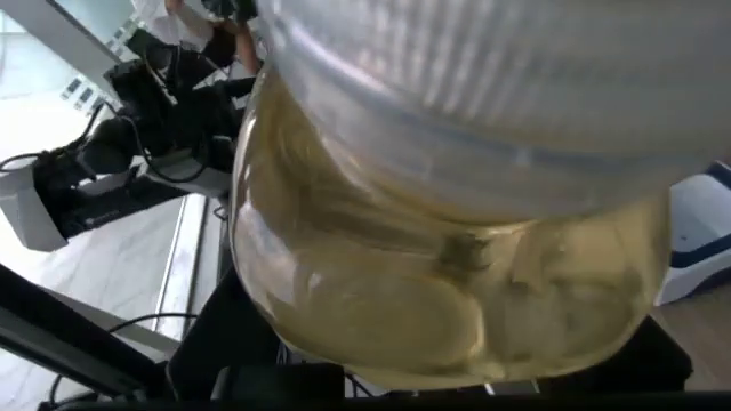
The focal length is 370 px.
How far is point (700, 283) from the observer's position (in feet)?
1.087

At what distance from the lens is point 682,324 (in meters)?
0.337

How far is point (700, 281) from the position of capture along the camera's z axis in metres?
0.328

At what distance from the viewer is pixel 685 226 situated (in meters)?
0.331
